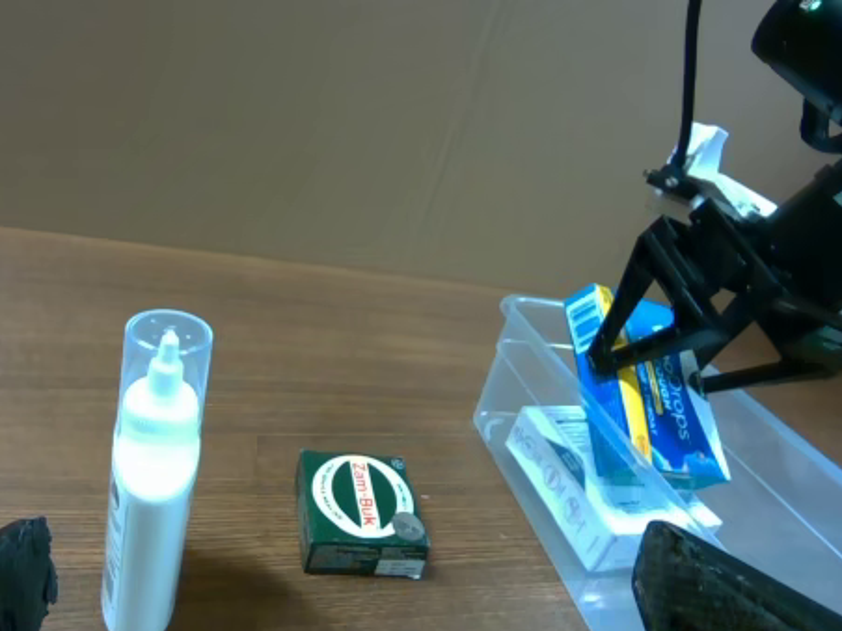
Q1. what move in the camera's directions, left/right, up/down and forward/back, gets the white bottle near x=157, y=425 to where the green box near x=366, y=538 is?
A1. right: 2.9 in, then down: 2.8 in, then forward: 3.8 in

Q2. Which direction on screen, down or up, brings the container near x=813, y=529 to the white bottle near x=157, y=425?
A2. up

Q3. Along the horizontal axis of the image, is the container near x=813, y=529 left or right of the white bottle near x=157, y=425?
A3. right

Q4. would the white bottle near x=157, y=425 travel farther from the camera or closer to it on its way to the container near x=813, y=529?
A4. farther

